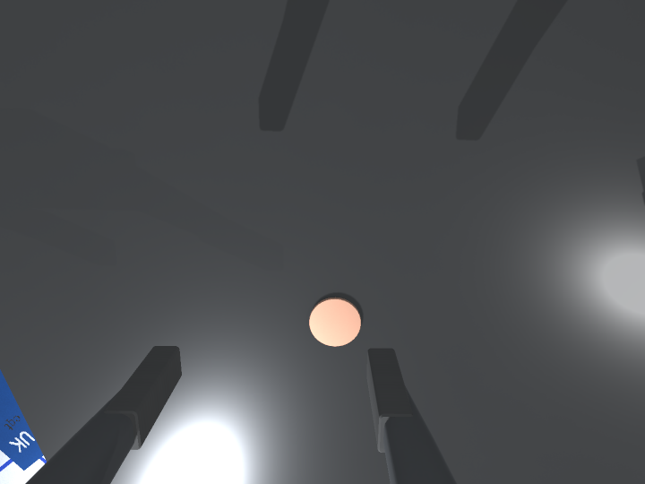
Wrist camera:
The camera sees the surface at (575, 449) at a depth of 22.4 centimetres.
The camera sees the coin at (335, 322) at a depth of 20.8 centimetres.
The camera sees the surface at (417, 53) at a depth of 17.9 centimetres.
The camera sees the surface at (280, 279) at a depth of 20.6 centimetres.
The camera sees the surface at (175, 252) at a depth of 20.5 centimetres.
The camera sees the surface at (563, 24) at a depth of 17.4 centimetres.
